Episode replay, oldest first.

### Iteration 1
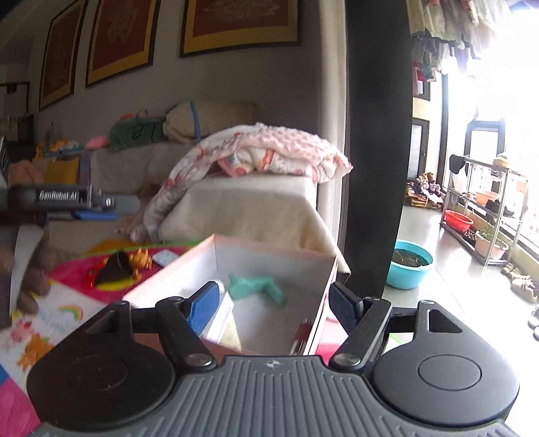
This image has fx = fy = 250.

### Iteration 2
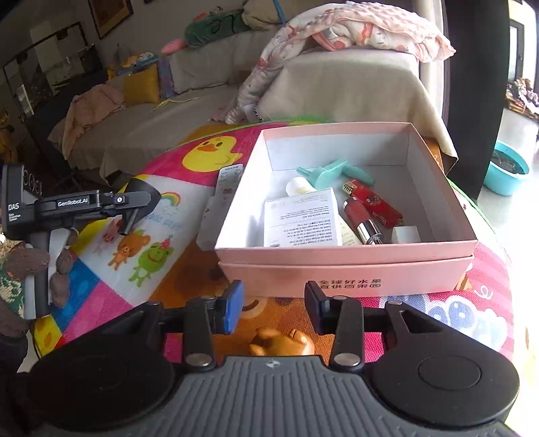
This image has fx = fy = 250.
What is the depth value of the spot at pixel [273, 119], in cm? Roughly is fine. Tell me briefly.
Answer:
Roughly 48 centimeters.
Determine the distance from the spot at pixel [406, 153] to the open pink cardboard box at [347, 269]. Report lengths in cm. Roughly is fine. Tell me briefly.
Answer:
Roughly 23 centimeters.
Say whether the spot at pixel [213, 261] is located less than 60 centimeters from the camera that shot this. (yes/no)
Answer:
Yes
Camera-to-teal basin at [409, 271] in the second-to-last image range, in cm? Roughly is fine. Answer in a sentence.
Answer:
Its depth is about 113 centimeters.
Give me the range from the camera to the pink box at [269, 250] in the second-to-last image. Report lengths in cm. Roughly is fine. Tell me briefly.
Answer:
36 centimeters.
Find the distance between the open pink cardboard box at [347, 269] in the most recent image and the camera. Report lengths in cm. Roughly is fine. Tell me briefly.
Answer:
Somewhere near 15 centimeters.
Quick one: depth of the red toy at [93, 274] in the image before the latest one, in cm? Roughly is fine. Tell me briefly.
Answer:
Looks like 35 centimeters.
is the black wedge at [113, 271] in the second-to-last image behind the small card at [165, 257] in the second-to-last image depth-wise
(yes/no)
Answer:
No
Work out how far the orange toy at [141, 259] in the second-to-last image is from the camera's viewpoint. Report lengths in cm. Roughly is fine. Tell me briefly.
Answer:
Depth: 38 centimeters.
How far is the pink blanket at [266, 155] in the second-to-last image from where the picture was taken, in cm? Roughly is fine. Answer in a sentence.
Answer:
That's 50 centimeters.
